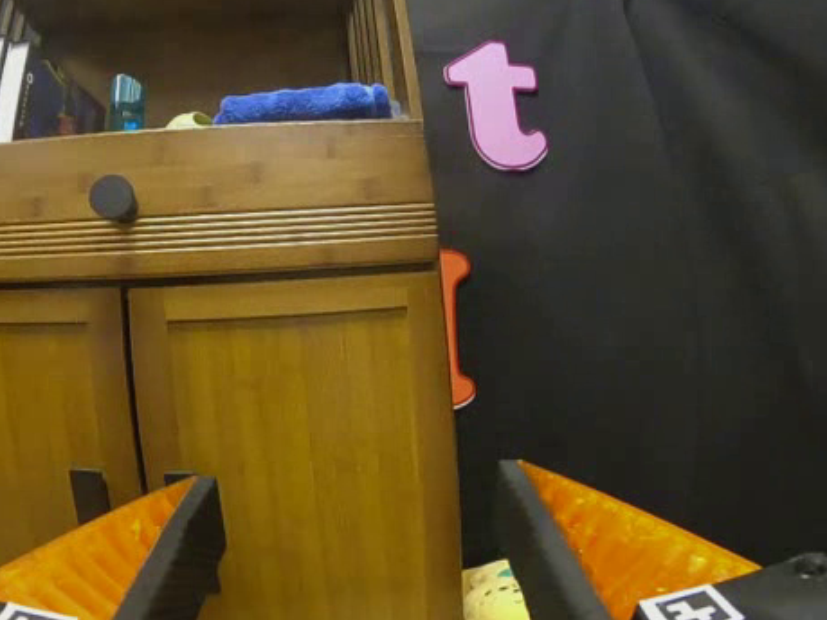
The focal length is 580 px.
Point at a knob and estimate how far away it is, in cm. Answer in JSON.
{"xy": [112, 197], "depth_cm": 46.1}
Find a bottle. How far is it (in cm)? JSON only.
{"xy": [123, 101], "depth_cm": 78.9}
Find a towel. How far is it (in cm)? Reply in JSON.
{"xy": [303, 101], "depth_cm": 55.7}
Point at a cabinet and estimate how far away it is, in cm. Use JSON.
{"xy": [168, 289], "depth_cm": 48.6}
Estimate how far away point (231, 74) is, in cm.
91.3
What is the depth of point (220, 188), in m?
0.502
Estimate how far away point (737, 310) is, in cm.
82.1
